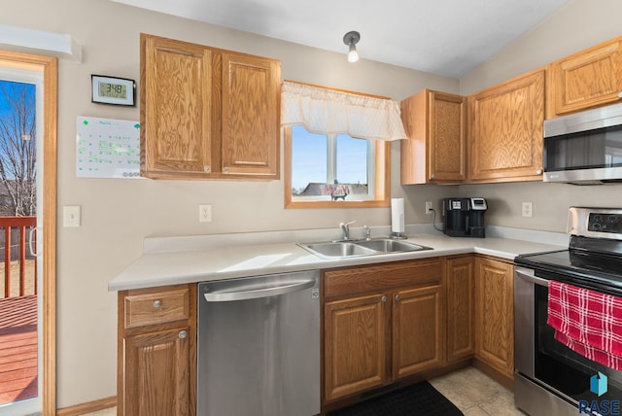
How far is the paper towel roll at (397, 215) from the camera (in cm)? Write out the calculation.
Endpoints: (397, 197), (397, 233)
Physical span ≈ 30.4 cm
Span in pixels = 233 − 197 = 36 px
Focal length ≈ 280 px
Distance = focal length × physical span ÷ span in pixels = 280 × 30.4 ÷ 36 = 236.4 cm
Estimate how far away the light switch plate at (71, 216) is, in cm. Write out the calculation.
Endpoints: (71, 205), (71, 227)
Physical span ≈ 13.2 cm
Span in pixels = 227 − 205 = 22 px
Distance = focal length × physical span ÷ span in pixels = 280 × 13.2 ÷ 22 = 168.0 cm
